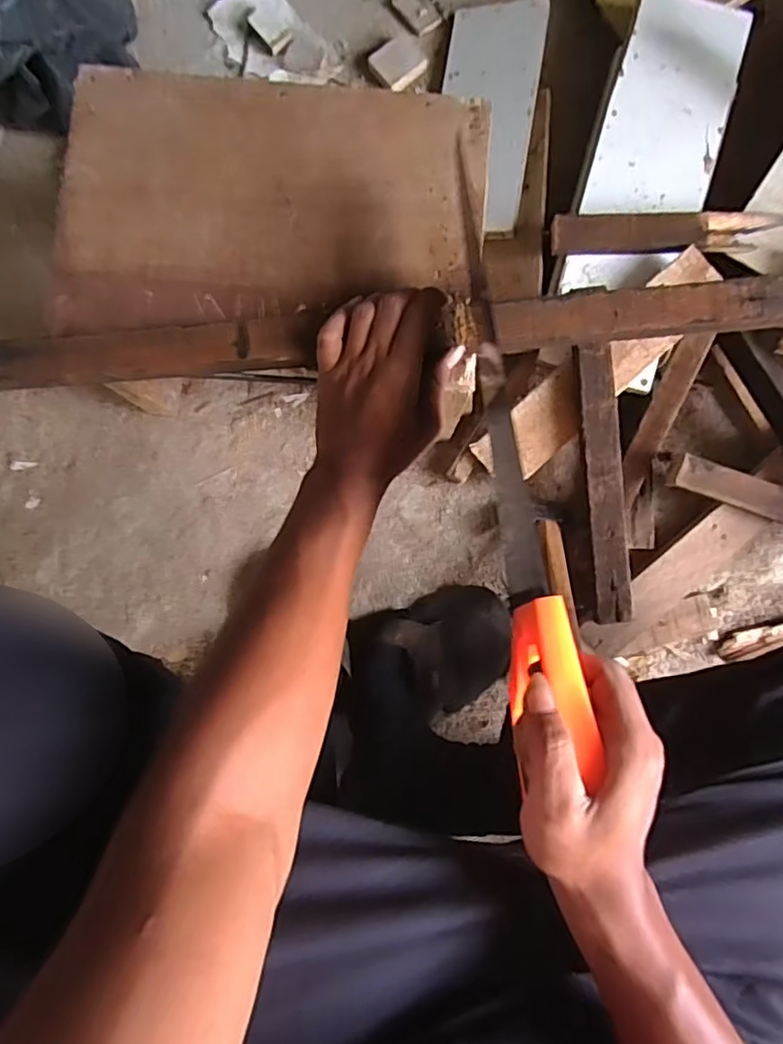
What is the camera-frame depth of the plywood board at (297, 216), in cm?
45.9
